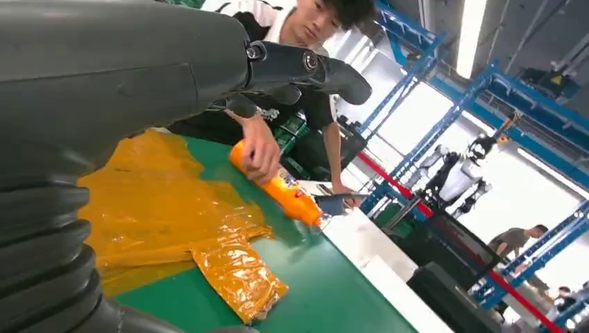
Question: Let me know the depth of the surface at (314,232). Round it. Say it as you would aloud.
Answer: seventy-four centimetres

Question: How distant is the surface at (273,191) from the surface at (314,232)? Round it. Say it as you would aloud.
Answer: fifteen centimetres

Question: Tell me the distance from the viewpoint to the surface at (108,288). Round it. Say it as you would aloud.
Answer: twenty-nine centimetres

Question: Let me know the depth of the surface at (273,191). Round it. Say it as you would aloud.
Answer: seventy centimetres

